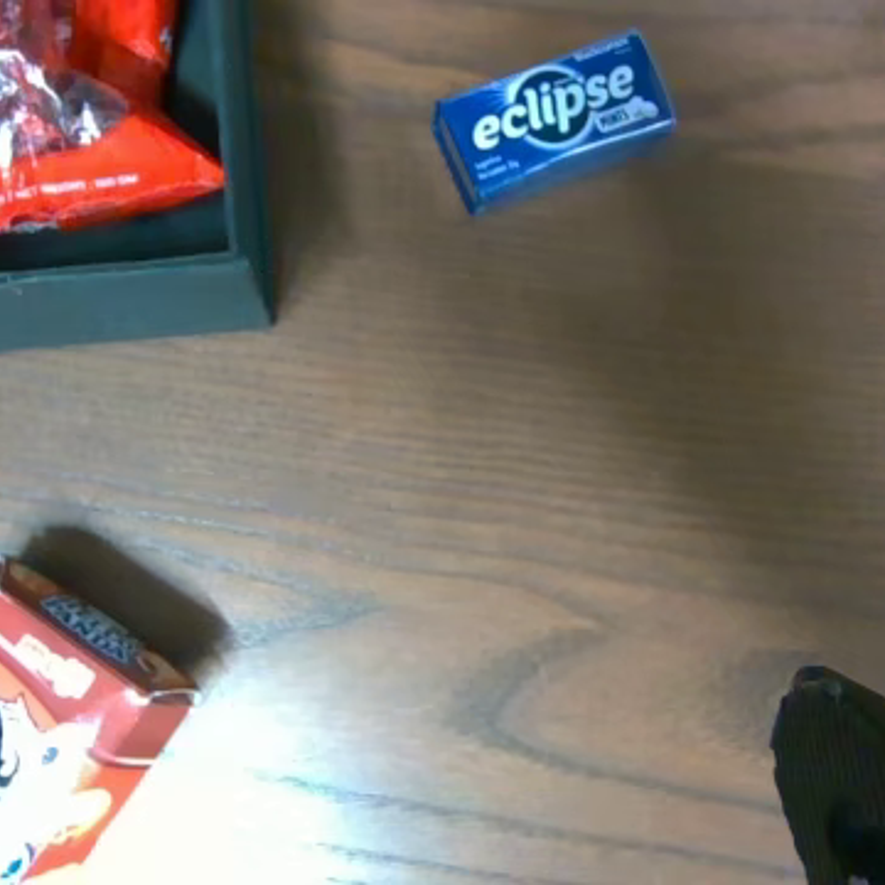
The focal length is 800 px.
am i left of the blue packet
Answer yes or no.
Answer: Yes
